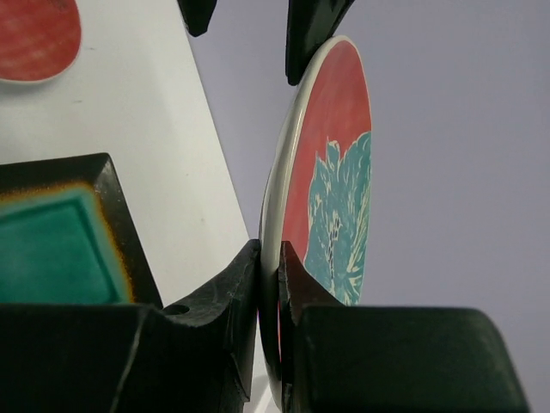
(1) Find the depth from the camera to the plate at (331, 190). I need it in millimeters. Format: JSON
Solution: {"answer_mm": 229}
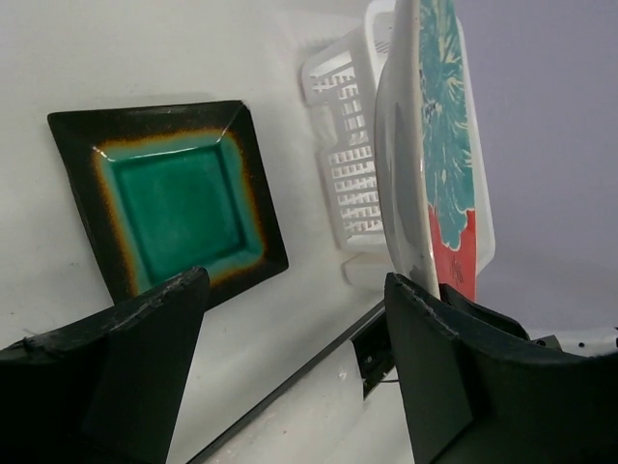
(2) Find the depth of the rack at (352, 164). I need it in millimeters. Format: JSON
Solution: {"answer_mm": 528}
